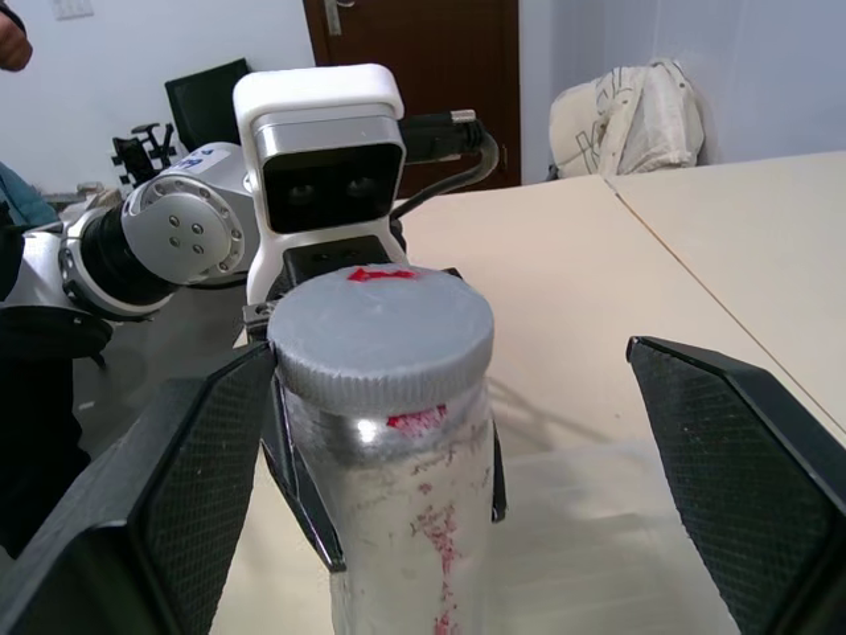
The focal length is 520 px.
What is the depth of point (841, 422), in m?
0.305
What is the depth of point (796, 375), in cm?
34.1
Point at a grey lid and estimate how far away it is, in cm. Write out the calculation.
Location: (368, 343)
Endpoints: (269, 339), (492, 339)
Size in the image = 492 − 269 = 223 px
Real size ≈ 4.3 cm
Depth = focal length × real size / size in the image = 520 × 4.3 / 223 = 10.0 cm
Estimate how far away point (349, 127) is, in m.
0.136
